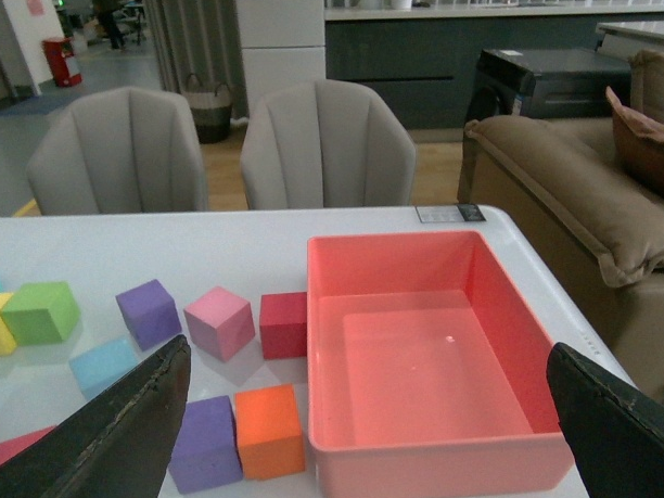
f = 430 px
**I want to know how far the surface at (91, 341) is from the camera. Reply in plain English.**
The surface at (91, 341) appears at a camera distance of 23.5 in.

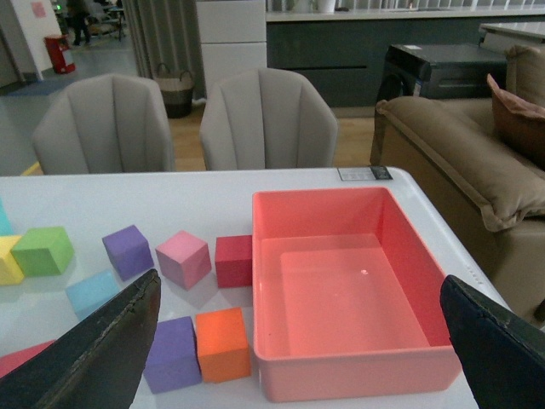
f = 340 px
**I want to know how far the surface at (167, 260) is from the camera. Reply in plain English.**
The surface at (167, 260) appears at a camera distance of 21.5 in.

